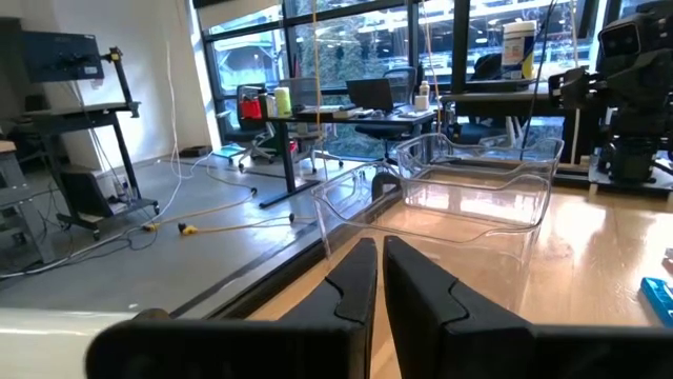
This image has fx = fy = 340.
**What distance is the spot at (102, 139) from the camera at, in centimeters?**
Its depth is about 348 centimeters.

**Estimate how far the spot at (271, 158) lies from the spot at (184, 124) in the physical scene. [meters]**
The distance is about 1.38 meters.

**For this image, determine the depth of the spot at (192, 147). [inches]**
Depth: 174 inches.

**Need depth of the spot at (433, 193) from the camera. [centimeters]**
I'd say 65 centimeters.

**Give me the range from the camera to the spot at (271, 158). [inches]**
155 inches or so.

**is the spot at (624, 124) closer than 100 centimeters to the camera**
Yep

